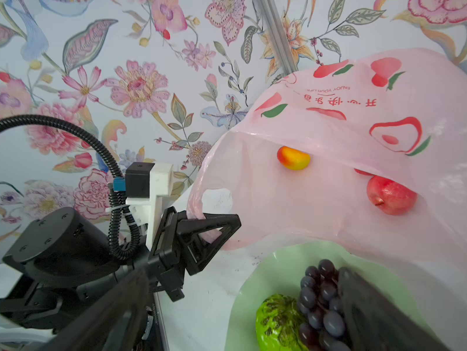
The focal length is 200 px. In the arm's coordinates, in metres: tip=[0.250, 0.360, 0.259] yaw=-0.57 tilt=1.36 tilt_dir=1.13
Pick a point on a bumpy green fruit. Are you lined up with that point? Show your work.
Bumpy green fruit: at (280, 319)
Where the gripper would land, going straight down: (319, 339)
Offset right in the image ≈ -0.043 m
Offset up in the image ≈ 0.024 m
Image right, in the arm's axes = (cos(yaw), sin(yaw)) = (cos(-0.57), sin(-0.57)) = (0.842, -0.540)
Image up, in the arm's axes = (-sin(yaw), cos(yaw)) = (0.540, 0.842)
Move = offset right × image right + offset up × image up = -0.043 × (0.842, -0.540) + 0.024 × (0.540, 0.842) = (-0.023, 0.043) m
New position = tip + move = (0.250, 0.360) + (-0.023, 0.043) = (0.227, 0.403) m
Distance to move = √((-0.023)² + 0.043²) = 0.049 m
Lined up (within 0.02 m)? 0.049 ≥ 0.02, so no
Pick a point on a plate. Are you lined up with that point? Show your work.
Plate: at (278, 273)
Where the gripper would land, going straight down: (319, 339)
Offset right in the image ≈ -0.047 m
Offset up in the image ≈ 0.082 m
Image right, in the arm's axes = (cos(yaw), sin(yaw)) = (cos(-0.57), sin(-0.57)) = (0.842, -0.540)
Image up, in the arm's axes = (-sin(yaw), cos(yaw)) = (0.540, 0.842)
Move = offset right × image right + offset up × image up = -0.047 × (0.842, -0.540) + 0.082 × (0.540, 0.842) = (0.005, 0.094) m
New position = tip + move = (0.250, 0.360) + (0.005, 0.094) = (0.255, 0.454) m
Distance to move = √(0.005² + 0.094²) = 0.094 m
Lined up (within 0.02 m)? 0.094 ≥ 0.02, so no
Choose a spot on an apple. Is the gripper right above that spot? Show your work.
Apple: at (389, 195)
Where the gripper would land, going straight down: (319, 339)
Offset right in the image ≈ 0.132 m
Offset up in the image ≈ 0.141 m
Image right, in the arm's axes = (cos(yaw), sin(yaw)) = (cos(-0.57), sin(-0.57)) = (0.842, -0.540)
Image up, in the arm's axes = (-sin(yaw), cos(yaw)) = (0.540, 0.842)
Move = offset right × image right + offset up × image up = 0.132 × (0.842, -0.540) + 0.141 × (0.540, 0.842) = (0.187, 0.047) m
New position = tip + move = (0.250, 0.360) + (0.187, 0.047) = (0.437, 0.407) m
Distance to move = √(0.187² + 0.047²) = 0.193 m
Lined up (within 0.02 m)? 0.193 ≥ 0.02, so no
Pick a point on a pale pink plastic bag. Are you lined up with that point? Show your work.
Pale pink plastic bag: at (397, 98)
Where the gripper would land, going straight down: (319, 339)
Offset right in the image ≈ 0.178 m
Offset up in the image ≈ 0.207 m
Image right, in the arm's axes = (cos(yaw), sin(yaw)) = (cos(-0.57), sin(-0.57)) = (0.842, -0.540)
Image up, in the arm's axes = (-sin(yaw), cos(yaw)) = (0.540, 0.842)
Move = offset right × image right + offset up × image up = 0.178 × (0.842, -0.540) + 0.207 × (0.540, 0.842) = (0.262, 0.078) m
New position = tip + move = (0.250, 0.360) + (0.262, 0.078) = (0.512, 0.438) m
Distance to move = √(0.262² + 0.078²) = 0.273 m
Lined up (within 0.02 m)? 0.273 ≥ 0.02, so no
